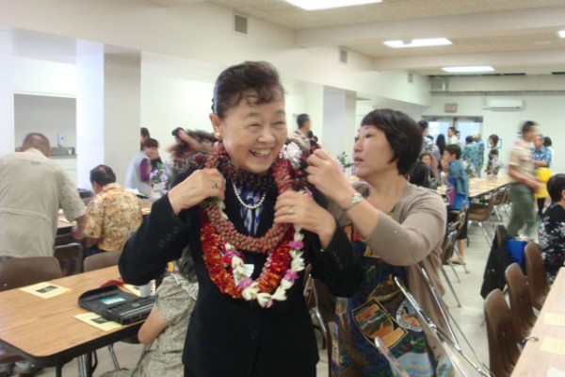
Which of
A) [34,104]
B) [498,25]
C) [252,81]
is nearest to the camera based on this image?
[252,81]

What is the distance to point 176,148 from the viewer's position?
4.09 ft

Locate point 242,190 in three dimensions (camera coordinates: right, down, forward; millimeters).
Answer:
(-98, 6, 1163)

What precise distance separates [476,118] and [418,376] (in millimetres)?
15327

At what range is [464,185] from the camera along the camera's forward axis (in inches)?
249

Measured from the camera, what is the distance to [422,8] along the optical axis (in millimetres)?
6176

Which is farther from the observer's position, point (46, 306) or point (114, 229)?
point (114, 229)

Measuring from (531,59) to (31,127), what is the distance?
31.3 feet

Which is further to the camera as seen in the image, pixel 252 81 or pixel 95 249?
pixel 95 249

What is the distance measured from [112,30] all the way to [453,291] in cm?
446

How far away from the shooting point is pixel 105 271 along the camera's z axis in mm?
2914

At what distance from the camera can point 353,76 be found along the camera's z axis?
31.6 ft

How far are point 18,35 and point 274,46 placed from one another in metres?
3.72

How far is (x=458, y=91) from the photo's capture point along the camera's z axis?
15.0 m

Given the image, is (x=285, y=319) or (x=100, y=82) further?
(x=100, y=82)

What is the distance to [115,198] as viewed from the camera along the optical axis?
383 cm

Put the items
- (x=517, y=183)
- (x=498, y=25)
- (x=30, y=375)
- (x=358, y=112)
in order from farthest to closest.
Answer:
(x=358, y=112), (x=498, y=25), (x=517, y=183), (x=30, y=375)

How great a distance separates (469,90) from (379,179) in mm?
14564

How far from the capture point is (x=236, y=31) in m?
6.66

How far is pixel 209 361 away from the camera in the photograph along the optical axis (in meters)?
1.11

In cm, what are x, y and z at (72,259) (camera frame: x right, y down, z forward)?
(-169, 57, 383)

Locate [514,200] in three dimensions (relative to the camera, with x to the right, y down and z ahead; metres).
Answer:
(2.48, 0.13, 5.06)

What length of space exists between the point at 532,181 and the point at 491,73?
980 centimetres
